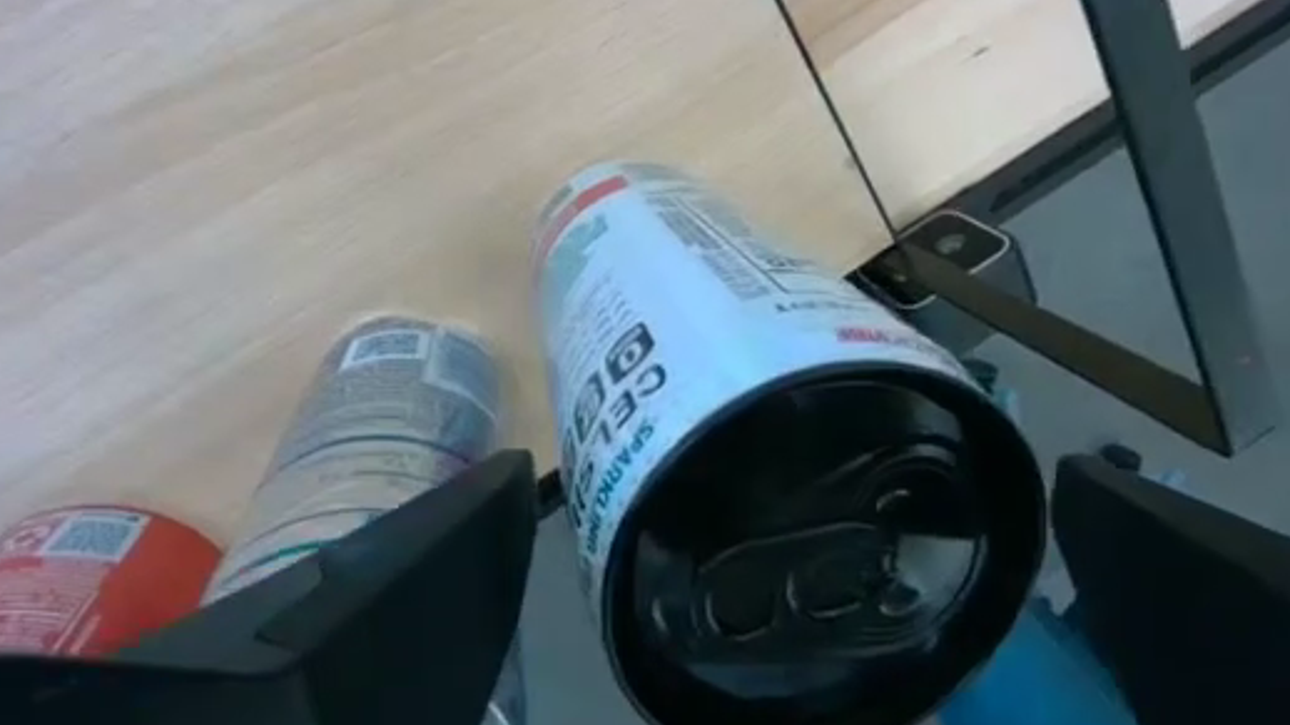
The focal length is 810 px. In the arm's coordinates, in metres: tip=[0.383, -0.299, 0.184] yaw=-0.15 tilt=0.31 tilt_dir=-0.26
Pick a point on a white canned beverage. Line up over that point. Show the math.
White canned beverage: at (803, 487)
Going straight down, the gripper lands at: (798, 487)
Error right in the image ≈ -0.001 m
Error up in the image ≈ 0.003 m
Image right, in the arm's axes = (cos(yaw), sin(yaw)) = (cos(-0.15), sin(-0.15)) = (0.989, -0.149)
Image up, in the arm's axes = (-sin(yaw), cos(yaw)) = (0.149, 0.989)
Move = error right × image right + error up × image up = -0.001 × (0.989, -0.149) + 0.003 × (0.149, 0.989) = (-0.001, 0.003) m
New position = tip + move = (0.383, -0.299) + (-0.001, 0.003) = (0.382, -0.296) m
Length of the move = √((-0.001)² + 0.003²) = 0.003 m
Already lined up (within 0.02 m)? 0.003 < 0.02, so yes
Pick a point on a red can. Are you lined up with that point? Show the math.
Red can: at (88, 576)
Going straight down, the gripper lands at: (798, 487)
Error right in the image ≈ -0.134 m
Error up in the image ≈ -0.058 m
Image right, in the arm's axes = (cos(yaw), sin(yaw)) = (cos(-0.15), sin(-0.15)) = (0.989, -0.149)
Image up, in the arm's axes = (-sin(yaw), cos(yaw)) = (0.149, 0.989)
Move = error right × image right + error up × image up = -0.134 × (0.989, -0.149) + (-0.058) × (0.149, 0.989) = (-0.141, -0.037) m
New position = tip + move = (0.383, -0.299) + (-0.141, -0.037) = (0.242, -0.336) m
Length of the move = √((-0.141)² + (-0.037)²) = 0.146 m
Lined up (within 0.02 m)? 0.146 ≥ 0.02, so no
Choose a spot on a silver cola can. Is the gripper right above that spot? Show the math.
Silver cola can: at (394, 427)
Going straight down, the gripper lands at: (798, 487)
Error right in the image ≈ -0.059 m
Error up in the image ≈ -0.017 m (as if seen from straight overhead; perspective puts the point's pixel above the landing spot)
Image right, in the arm's axes = (cos(yaw), sin(yaw)) = (cos(-0.15), sin(-0.15)) = (0.989, -0.149)
Image up, in the arm's axes = (-sin(yaw), cos(yaw)) = (0.149, 0.989)
Move = error right × image right + error up × image up = -0.059 × (0.989, -0.149) + (-0.017) × (0.149, 0.989) = (-0.061, -0.008) m
New position = tip + move = (0.383, -0.299) + (-0.061, -0.008) = (0.322, -0.307) m
Length of the move = √((-0.061)² + (-0.008)²) = 0.062 m
Lined up (within 0.02 m)? 0.062 ≥ 0.02, so no
